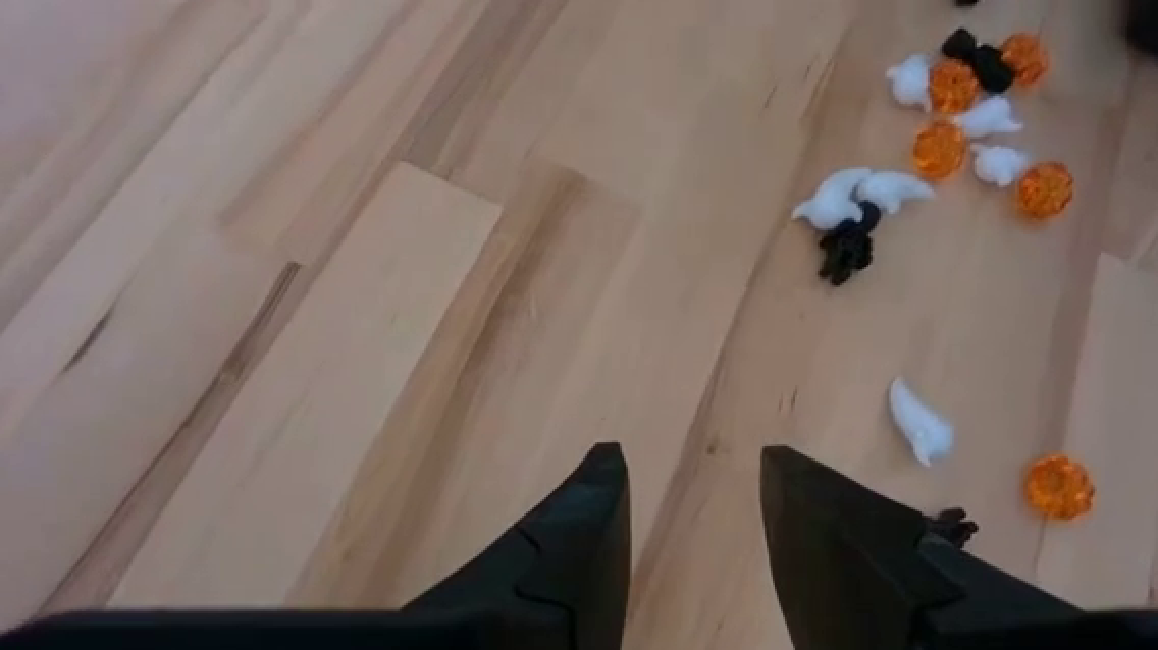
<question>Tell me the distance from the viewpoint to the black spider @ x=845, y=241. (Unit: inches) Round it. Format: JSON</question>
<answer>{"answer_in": 10}</answer>
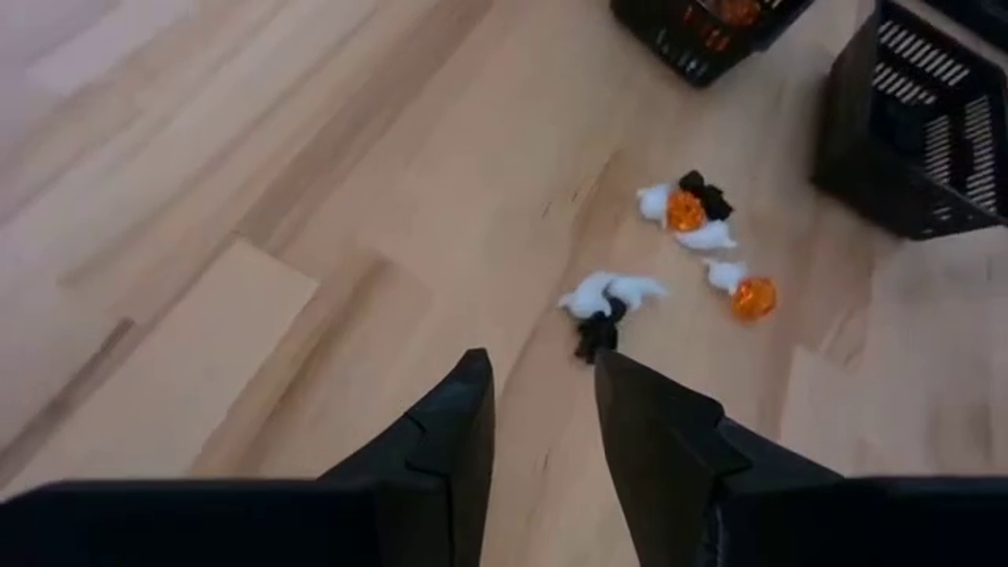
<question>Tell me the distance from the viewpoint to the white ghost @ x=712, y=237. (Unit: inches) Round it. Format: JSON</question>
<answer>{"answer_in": 11}</answer>
